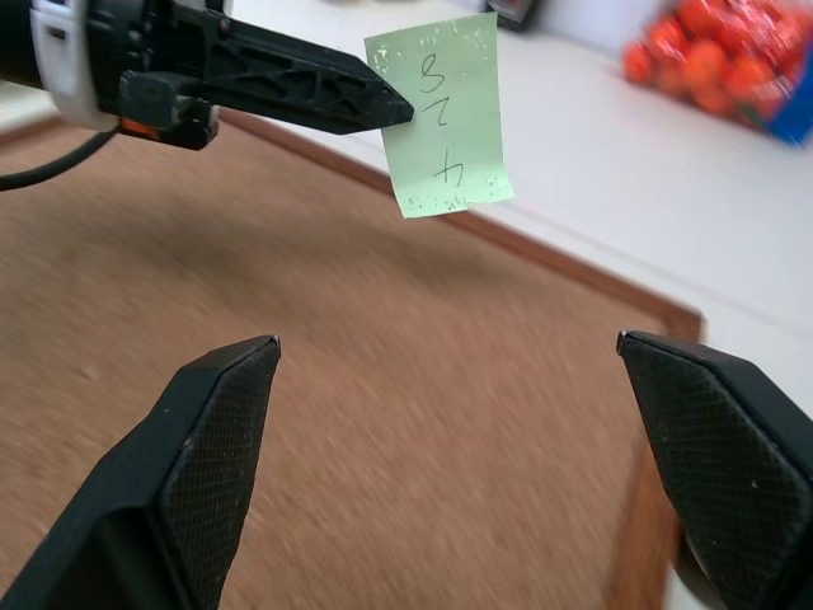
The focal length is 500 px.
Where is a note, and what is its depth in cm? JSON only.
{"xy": [443, 113], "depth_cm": 21.2}
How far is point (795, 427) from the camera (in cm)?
6.4
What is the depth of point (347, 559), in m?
0.17
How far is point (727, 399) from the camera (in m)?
0.07
